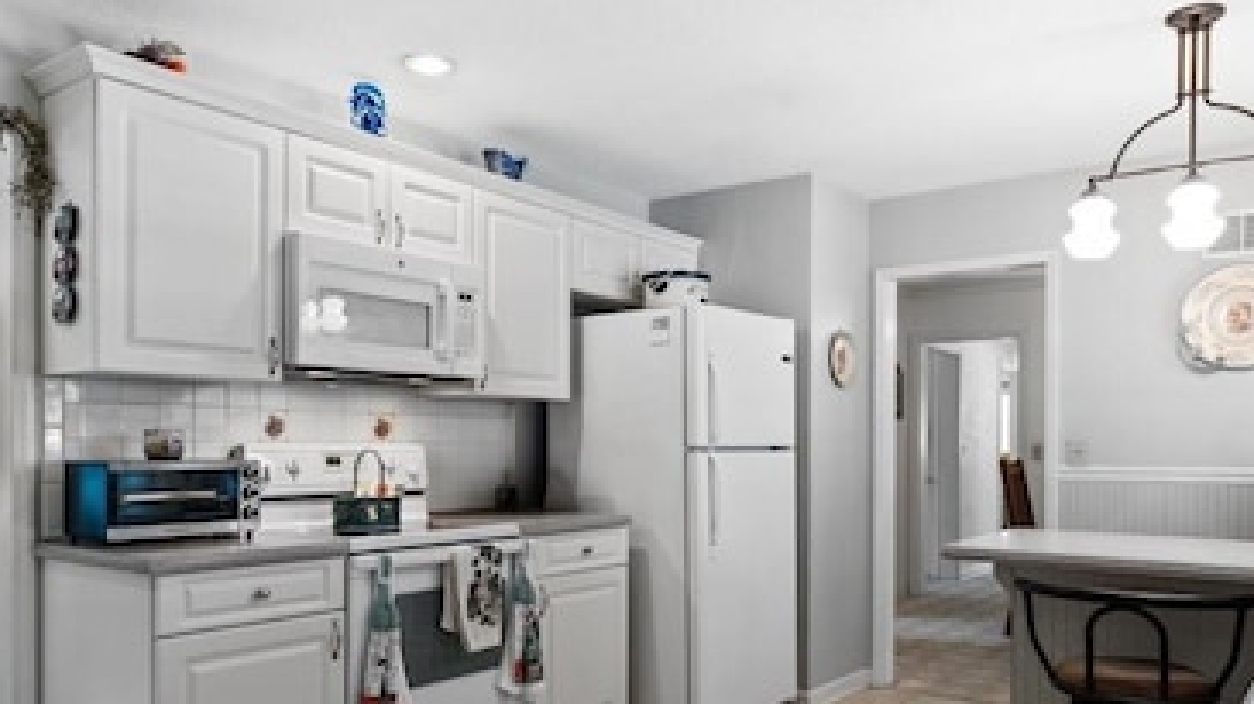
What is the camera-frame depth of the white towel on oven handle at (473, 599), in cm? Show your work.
Opposite edges: (476, 545), (471, 653)
True size parallel to the image plane ≈ 34.2 cm
Apparent size = sqrt((476 - 471)^2 + (653 - 545)^2) = 108 px
Focal length ≈ 1030 px
Distance from the camera = focal length * true size / apparent size = 1030 * 34.2 / 108 = 326.2 cm
